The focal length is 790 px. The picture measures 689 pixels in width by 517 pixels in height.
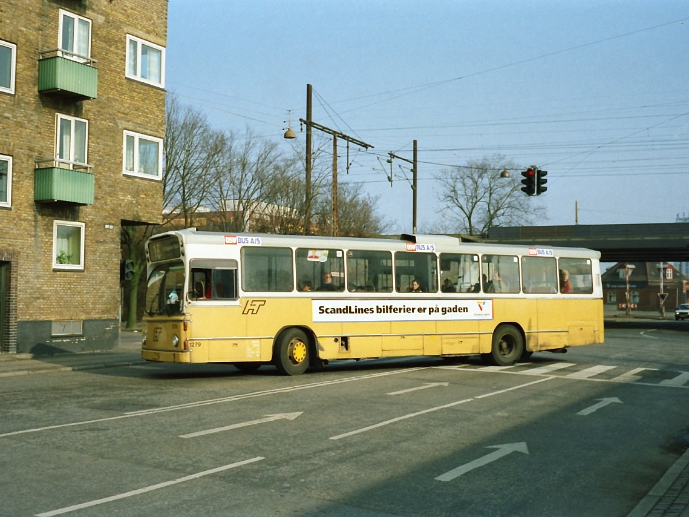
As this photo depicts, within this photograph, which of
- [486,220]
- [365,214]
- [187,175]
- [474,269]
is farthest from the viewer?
[486,220]

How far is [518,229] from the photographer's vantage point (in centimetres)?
5605

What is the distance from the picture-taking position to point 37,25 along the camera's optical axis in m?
23.9

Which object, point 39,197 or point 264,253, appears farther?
point 39,197

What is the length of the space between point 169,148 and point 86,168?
1950 centimetres

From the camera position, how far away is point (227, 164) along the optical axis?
148ft

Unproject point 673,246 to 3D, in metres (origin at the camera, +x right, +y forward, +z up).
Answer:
(21.19, 51.55, 0.80)

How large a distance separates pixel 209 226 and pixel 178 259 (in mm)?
30507

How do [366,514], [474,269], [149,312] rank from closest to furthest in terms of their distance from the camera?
[366,514] < [149,312] < [474,269]

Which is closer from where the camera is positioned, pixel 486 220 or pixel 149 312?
pixel 149 312

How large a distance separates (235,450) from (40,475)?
2227 mm

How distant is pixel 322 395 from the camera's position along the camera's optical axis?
1428cm

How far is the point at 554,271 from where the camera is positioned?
22.0 metres

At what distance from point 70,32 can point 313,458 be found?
20670 millimetres

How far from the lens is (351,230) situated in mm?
53522

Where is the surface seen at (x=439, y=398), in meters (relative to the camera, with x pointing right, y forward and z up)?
(1.68, 14.07, -2.47)

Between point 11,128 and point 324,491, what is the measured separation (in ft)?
63.5

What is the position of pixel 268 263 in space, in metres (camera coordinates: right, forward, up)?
(-1.71, 17.70, -0.10)

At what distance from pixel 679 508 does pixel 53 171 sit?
818 inches

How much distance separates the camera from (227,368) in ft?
66.6

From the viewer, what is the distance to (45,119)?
951 inches

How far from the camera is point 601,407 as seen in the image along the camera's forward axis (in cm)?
1340

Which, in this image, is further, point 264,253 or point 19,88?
point 19,88
